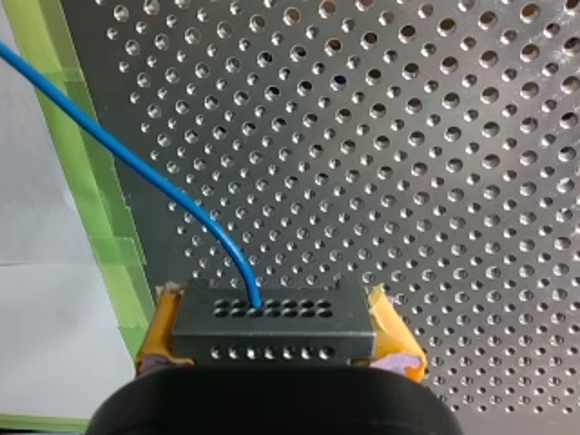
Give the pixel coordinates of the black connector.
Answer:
[274, 318]

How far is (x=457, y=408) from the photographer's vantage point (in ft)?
1.453

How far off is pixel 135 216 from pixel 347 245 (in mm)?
157

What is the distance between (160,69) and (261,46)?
6.7 cm

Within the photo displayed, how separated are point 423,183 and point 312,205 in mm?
72

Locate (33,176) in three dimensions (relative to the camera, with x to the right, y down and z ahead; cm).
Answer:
(-19.3, -3.1, 40.4)

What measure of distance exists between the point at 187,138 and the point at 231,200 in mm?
51

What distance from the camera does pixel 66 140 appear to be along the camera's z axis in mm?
376

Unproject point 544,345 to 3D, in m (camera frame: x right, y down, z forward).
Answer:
(0.177, 0.089, 0.390)

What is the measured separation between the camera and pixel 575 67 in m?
0.295

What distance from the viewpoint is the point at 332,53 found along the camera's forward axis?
0.315 metres

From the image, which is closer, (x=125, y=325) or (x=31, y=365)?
(x=125, y=325)

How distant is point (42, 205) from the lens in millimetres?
417

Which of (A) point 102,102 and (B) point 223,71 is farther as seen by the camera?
(A) point 102,102

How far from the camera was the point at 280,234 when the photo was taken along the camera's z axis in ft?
1.263

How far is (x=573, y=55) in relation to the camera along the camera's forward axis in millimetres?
292

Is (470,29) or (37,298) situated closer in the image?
(470,29)

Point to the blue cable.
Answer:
(138, 167)

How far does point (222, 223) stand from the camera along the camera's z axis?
0.388 meters
